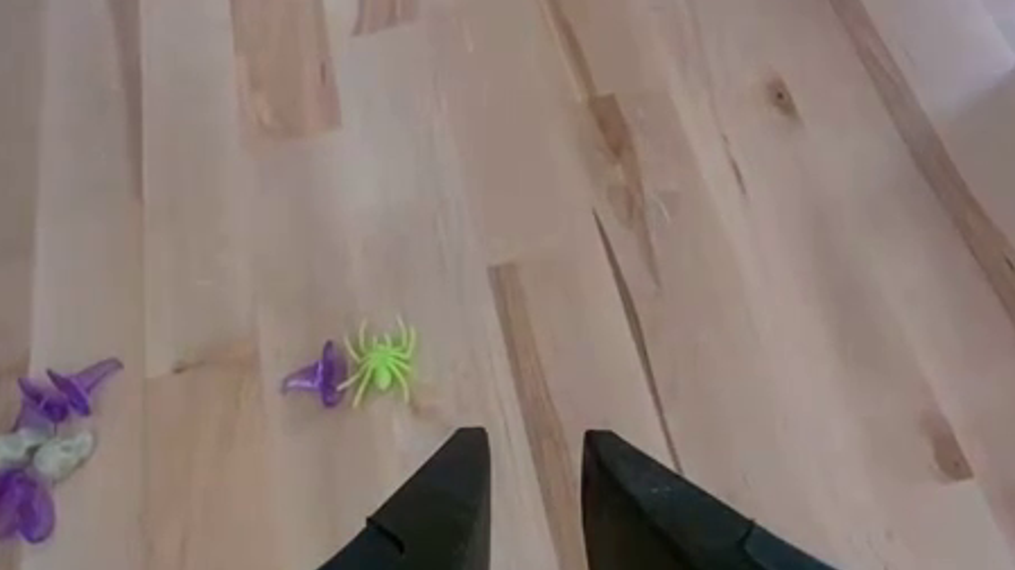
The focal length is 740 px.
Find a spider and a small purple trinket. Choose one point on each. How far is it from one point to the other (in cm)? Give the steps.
Spider: pixel (383, 353), depth: about 26.0 cm
Small purple trinket: pixel (317, 376), depth: about 25.9 cm
Gap across the image: about 2.4 cm
Depth gap = 26.0 - 25.9 = 0.1 cm
Distance = sqrt(gap across the image^2 + depth gap^2) = sqrt(2.4^2 + 0.1^2) = 2.4 cm
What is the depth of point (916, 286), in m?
0.249
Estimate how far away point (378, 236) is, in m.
0.280
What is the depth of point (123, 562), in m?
0.242
